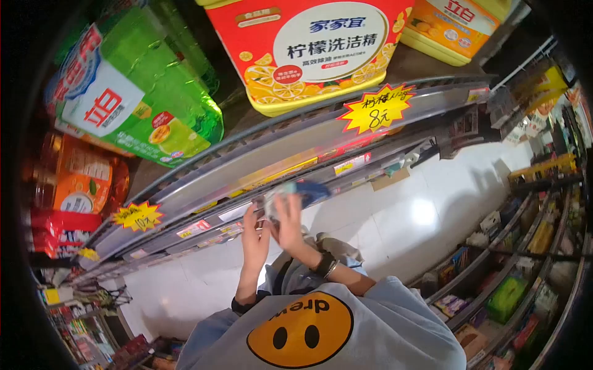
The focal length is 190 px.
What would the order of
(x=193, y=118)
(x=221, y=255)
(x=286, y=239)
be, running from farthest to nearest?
(x=221, y=255) → (x=286, y=239) → (x=193, y=118)

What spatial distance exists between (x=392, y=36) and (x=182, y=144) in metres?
0.211

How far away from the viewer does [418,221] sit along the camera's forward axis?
4.783ft

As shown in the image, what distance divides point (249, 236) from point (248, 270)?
0.071 meters

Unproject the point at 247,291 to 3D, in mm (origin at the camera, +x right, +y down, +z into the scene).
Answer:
(-130, 212, 345)

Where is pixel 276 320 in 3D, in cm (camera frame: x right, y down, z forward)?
(-5.5, 21.9, 26.4)

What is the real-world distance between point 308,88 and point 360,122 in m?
0.092

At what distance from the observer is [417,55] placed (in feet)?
0.707

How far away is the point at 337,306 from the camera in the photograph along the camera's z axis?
0.267 meters

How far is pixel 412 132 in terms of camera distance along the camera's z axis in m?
0.423

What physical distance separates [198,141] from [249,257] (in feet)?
0.880

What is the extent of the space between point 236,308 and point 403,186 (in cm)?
151.0

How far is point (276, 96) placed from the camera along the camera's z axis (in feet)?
0.473

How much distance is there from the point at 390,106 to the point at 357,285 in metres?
0.355

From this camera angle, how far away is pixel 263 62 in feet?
0.334

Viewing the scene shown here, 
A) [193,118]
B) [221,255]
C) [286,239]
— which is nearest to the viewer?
[193,118]

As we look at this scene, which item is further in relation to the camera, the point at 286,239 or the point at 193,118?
the point at 286,239

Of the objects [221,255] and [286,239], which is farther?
[221,255]

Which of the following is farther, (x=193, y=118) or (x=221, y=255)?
(x=221, y=255)

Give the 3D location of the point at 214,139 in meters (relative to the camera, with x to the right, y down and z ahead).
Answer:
(-0.103, -0.056, 0.182)

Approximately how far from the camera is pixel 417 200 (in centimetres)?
145.6

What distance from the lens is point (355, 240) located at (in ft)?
4.704

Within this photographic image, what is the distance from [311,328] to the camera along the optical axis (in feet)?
0.756
